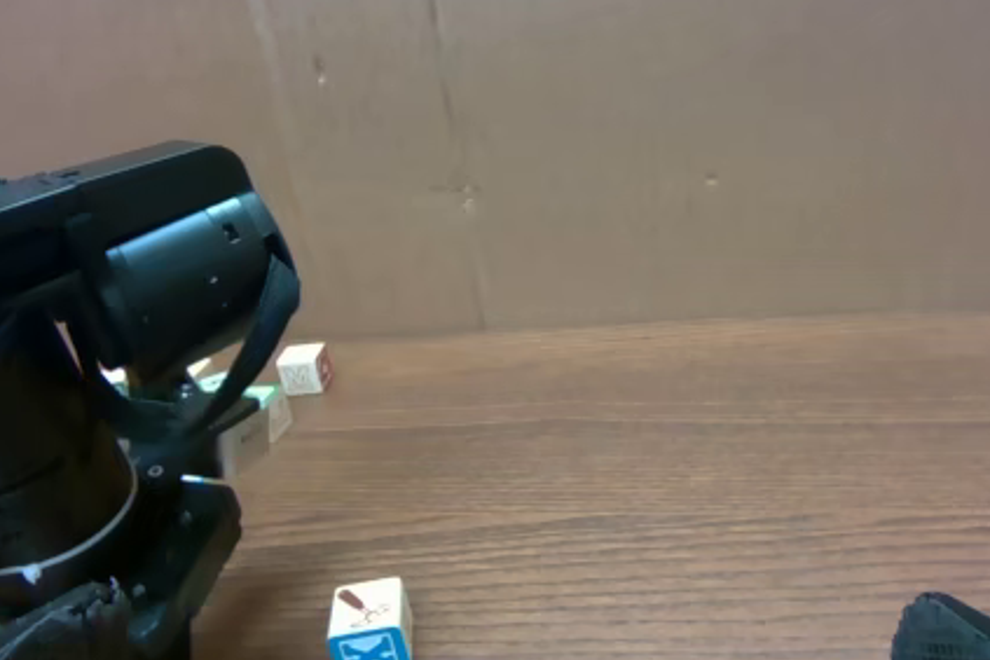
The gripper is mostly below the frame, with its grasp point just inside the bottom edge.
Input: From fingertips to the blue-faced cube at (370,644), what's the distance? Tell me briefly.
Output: About 246 millimetres.
